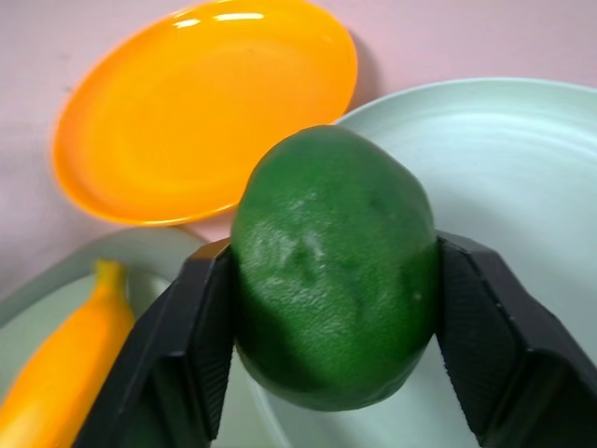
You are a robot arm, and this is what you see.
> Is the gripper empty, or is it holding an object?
The gripper is holding a rounded object between its fingers.
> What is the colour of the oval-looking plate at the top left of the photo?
Bright orange
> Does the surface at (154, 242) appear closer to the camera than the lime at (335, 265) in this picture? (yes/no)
no
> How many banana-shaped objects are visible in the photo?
There is one banana-shaped object visible.
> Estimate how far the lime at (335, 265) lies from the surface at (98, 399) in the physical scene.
around 4.7 cm
